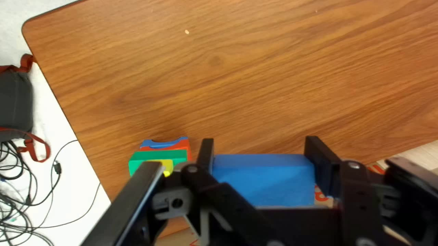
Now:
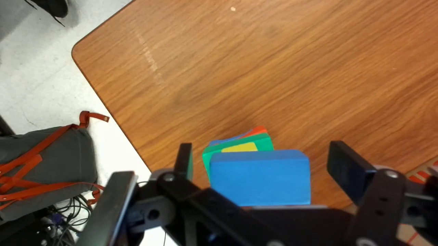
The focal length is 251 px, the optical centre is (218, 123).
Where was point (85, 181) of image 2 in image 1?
[17, 128]
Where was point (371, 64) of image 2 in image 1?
[285, 106]
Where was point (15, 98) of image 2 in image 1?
out of view
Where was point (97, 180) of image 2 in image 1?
[31, 130]
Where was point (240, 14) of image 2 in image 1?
[192, 38]
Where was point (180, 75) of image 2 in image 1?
[128, 77]
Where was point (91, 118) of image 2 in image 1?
[34, 63]
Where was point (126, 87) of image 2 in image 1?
[73, 75]
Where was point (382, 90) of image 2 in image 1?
[288, 128]
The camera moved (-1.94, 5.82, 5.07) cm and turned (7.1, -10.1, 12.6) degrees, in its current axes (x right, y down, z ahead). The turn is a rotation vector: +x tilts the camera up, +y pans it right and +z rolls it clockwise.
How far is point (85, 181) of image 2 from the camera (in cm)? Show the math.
Match in image 1: (17, 128)
Lens distortion: small
With the camera's turn undone = (17, 128) rotated by (-7.1, 10.1, -12.6) degrees = (86, 192)
Parallax in y = 192 - 181 = 11 px
Pixels from centre = 192 - 123 = 69 px
Depth = (focal length * move down - pixels from centre * move ahead) / parallax = (251 * 5.82 - 69 * 5.07) / 11 = (1460.82 - 349.83) / 11 = 1110.99 / 11 = 101.0 cm
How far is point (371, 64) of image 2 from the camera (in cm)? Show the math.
Match in image 1: (285, 106)
Lens distortion: small
With the camera's turn undone = (285, 106) rotated by (-7.1, 10.1, -12.6) degrees = (332, 117)
Parallax in y = 117 - 64 = 53 px
Pixels from centre = 117 - 123 = -6 px
Depth = (focal length * move down - pixels from centre * move ahead) / parallax = (251 * 5.82 - (-6) * 5.07) / 53 = (1460.82 - (-30.42)) / 53 = 1491.24 / 53 = 28.1 cm
